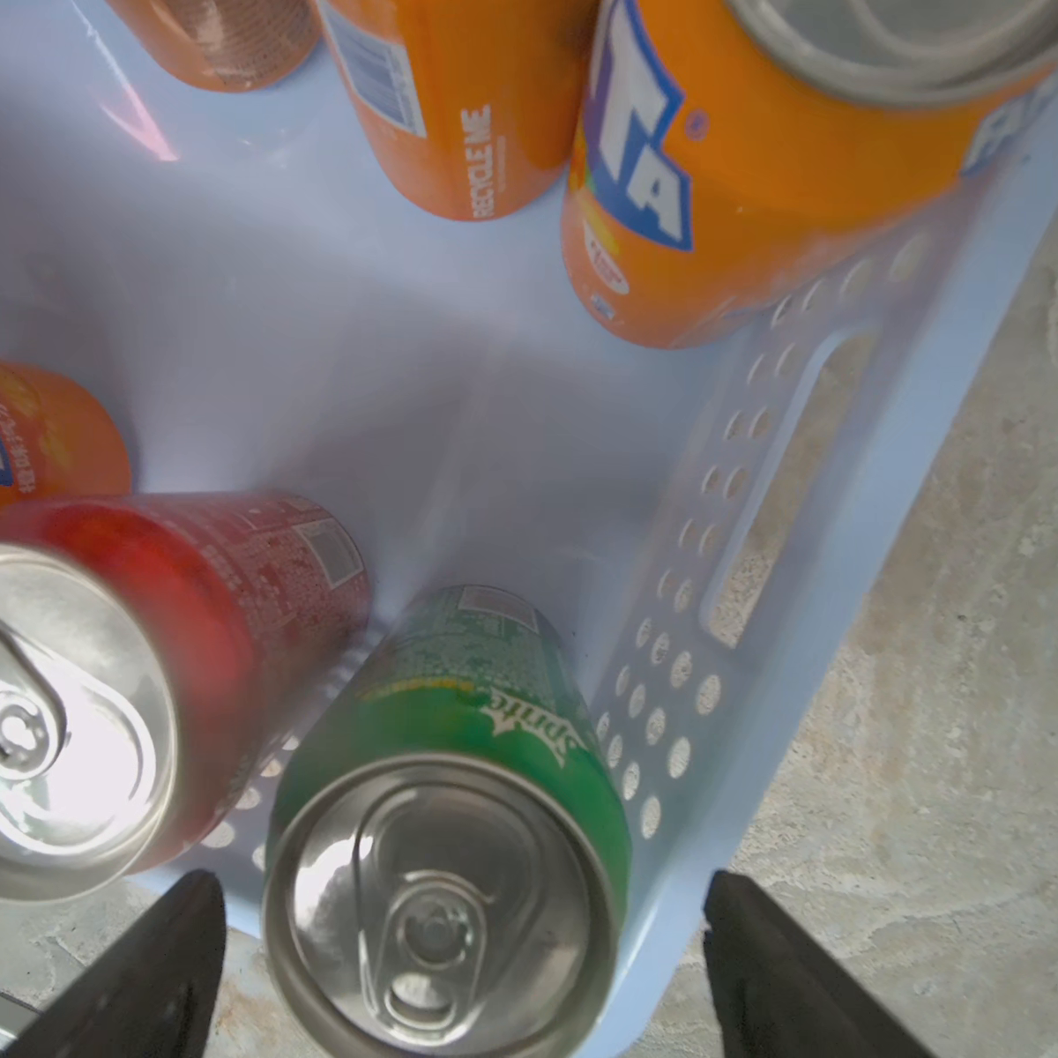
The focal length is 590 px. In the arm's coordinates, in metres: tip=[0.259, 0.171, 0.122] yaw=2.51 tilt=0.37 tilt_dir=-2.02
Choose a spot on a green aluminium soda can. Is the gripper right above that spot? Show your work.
Green aluminium soda can: at (450, 831)
Where the gripper would land: (465, 901)
Error right in the image ≈ -0.002 m
Error up in the image ≈ 0.013 m
Image right, in the arm's axes = (cos(yaw), sin(yaw)) = (cos(2.51), sin(2.51)) = (-0.807, 0.590)
Image up, in the arm's axes = (-sin(yaw), cos(yaw)) = (-0.590, -0.807)
Move = error right · image right + error up · image up = -0.002 · (-0.807, 0.590) + 0.013 · (-0.590, -0.807) = (-0.006, -0.012) m
Goal = tip + move = (0.259, 0.171) + (-0.006, -0.012) = (0.253, 0.159) m
Length of the move = √((-0.006)² + (-0.012)²) = 0.013 m
Lined up (within 0.02 m)? 0.013 < 0.02, so yes
